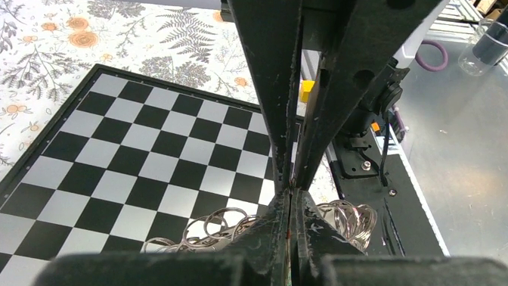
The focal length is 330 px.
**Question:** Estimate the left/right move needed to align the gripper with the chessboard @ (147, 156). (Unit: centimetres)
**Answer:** left by 18.1 cm

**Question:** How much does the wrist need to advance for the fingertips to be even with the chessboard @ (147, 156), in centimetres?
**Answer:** 16.9 cm

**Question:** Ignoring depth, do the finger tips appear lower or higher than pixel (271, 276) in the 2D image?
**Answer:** higher

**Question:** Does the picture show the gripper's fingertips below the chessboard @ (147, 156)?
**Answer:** yes

